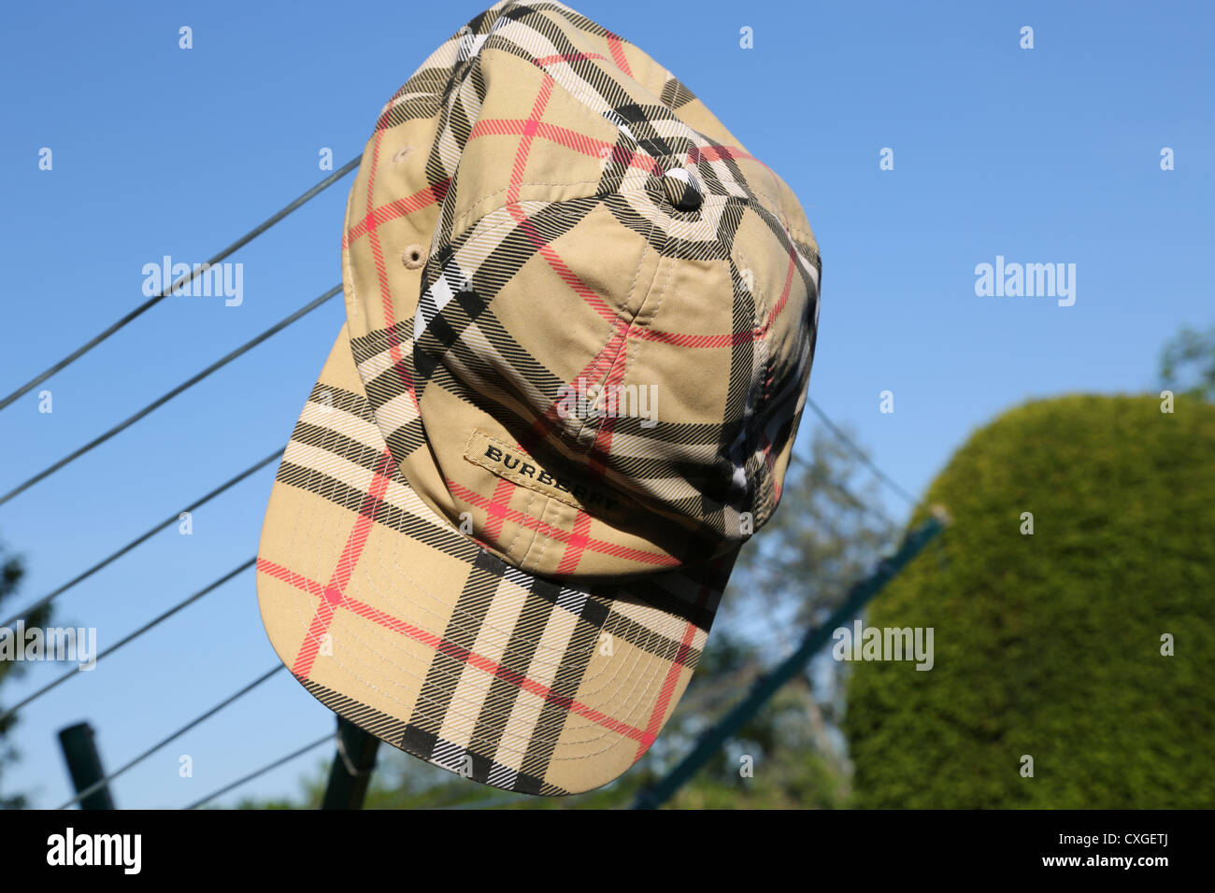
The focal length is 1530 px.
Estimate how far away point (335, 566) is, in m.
0.58
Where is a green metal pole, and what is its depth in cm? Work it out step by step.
Pixel: (790, 665)
Edges: (635, 808), (946, 514)
Span in the image = √((946 − 635)² + (808 − 514)²) = 428 px
Actual span ≈ 37.8 cm
Distance = focal length × actual span ÷ span in the image = 1530 × 37.8 ÷ 428 = 135.1 cm
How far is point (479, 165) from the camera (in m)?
0.55
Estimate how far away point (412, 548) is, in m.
0.58
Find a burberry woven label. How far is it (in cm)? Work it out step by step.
Pixel: (533, 473)
Edges: (468, 444), (611, 509)
Span in the image = √((611 − 468)² + (509 − 444)²) = 157 px
Actual span ≈ 6.0 cm
Distance = focal length × actual span ÷ span in the image = 1530 × 6.0 ÷ 157 = 58.5 cm
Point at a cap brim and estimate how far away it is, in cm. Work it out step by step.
Pixel: (458, 621)
Edges: (268, 508), (655, 734)
Span in the image = √((655 − 268)² + (734 − 508)²) = 448 px
Actual span ≈ 17.2 cm
Distance = focal length × actual span ÷ span in the image = 1530 × 17.2 ÷ 448 = 58.7 cm
